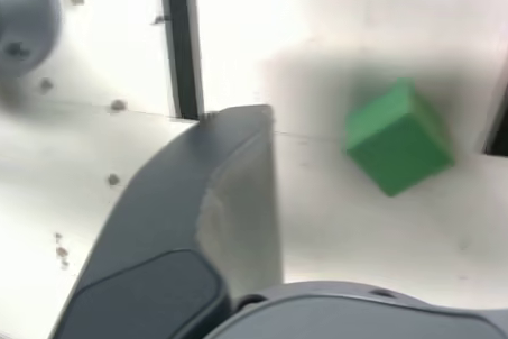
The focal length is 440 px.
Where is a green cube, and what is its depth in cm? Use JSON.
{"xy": [397, 140], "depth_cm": 21.7}
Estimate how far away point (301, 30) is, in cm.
23.6
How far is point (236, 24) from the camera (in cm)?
24.1
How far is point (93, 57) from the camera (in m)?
0.271
